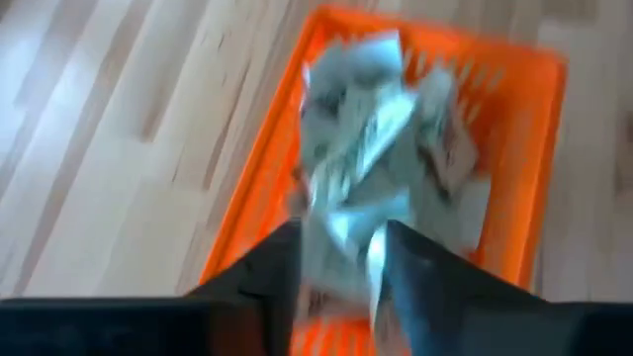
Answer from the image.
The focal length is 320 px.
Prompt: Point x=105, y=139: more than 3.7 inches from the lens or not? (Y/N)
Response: Y.

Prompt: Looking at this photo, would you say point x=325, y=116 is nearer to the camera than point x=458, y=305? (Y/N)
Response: N.

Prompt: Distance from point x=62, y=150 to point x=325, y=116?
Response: Straight line: 7 inches.

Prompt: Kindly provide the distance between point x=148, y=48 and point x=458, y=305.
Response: Somewhere around 10 inches.

